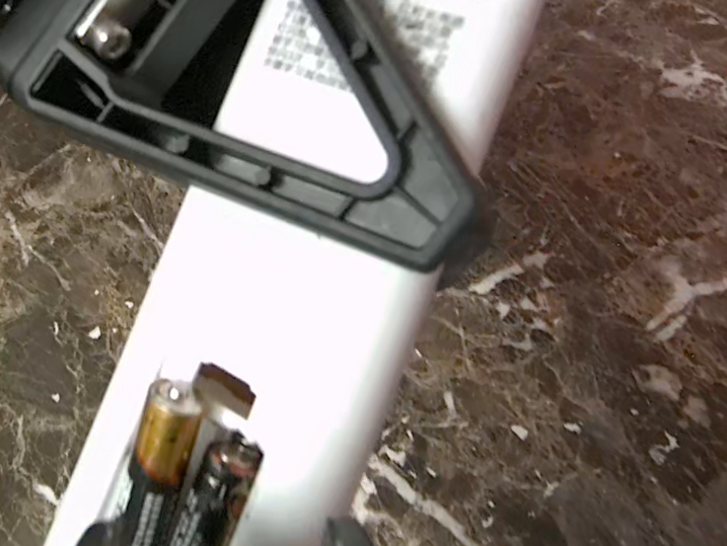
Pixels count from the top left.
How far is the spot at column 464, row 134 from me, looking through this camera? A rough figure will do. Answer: 5 inches.
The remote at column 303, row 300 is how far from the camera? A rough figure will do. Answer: 5 inches.
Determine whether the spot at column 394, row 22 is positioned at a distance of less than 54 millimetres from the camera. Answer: No.
